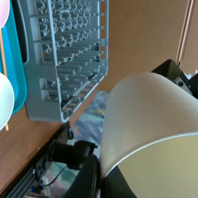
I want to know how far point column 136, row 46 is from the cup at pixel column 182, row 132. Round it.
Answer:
Somewhere around 0.91 m.
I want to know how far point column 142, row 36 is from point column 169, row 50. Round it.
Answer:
Somewhere around 0.15 m.
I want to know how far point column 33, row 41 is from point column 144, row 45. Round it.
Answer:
Somewhere around 0.64 m.
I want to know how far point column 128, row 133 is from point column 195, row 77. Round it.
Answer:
Somewhere around 0.18 m.
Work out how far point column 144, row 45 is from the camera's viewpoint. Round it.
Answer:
Point column 144, row 45 sits about 0.90 m away.
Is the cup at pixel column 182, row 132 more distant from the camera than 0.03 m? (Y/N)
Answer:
Y.
